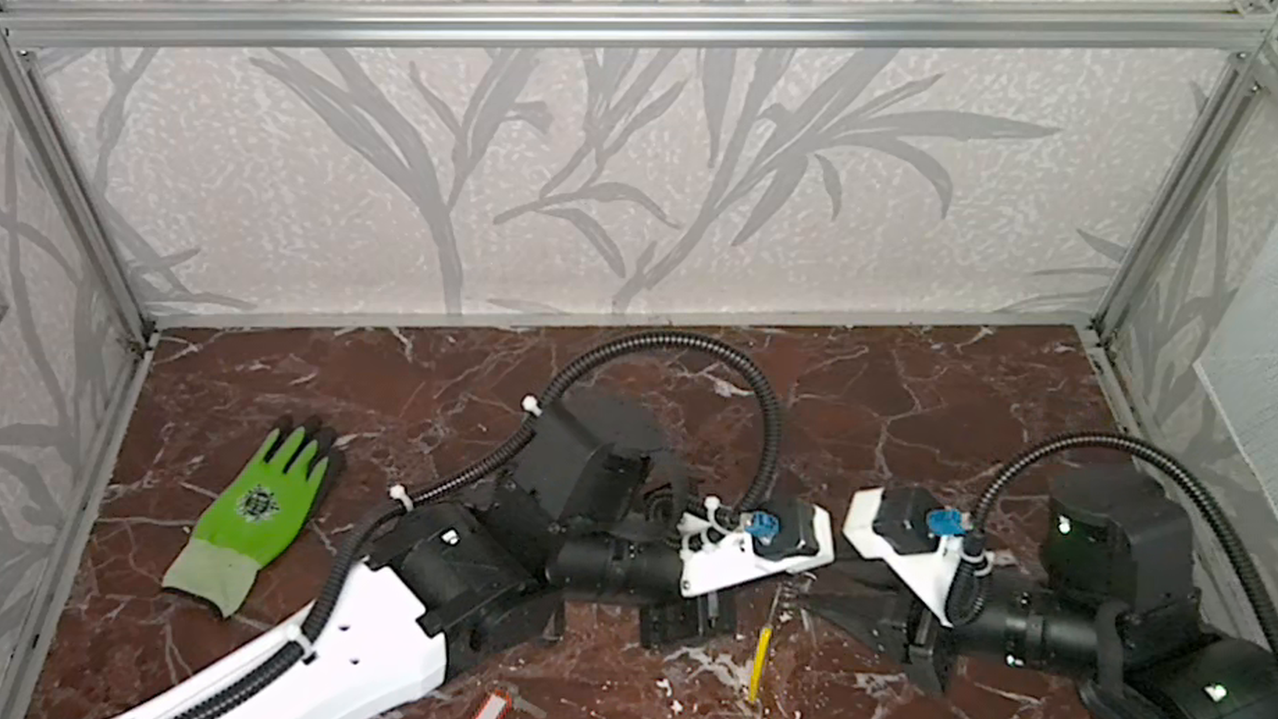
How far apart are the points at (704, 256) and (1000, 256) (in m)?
0.354
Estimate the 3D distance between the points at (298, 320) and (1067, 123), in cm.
90.3
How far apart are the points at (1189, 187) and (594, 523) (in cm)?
88.9
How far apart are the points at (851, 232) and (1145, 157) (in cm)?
31.5
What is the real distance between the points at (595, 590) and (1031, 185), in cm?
81.9
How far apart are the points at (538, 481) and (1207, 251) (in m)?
0.930
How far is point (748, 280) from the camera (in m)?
1.242
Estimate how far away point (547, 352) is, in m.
1.214
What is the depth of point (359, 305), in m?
1.264
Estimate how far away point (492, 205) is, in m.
1.153
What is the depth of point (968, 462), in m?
1.114
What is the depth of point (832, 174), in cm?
113.3
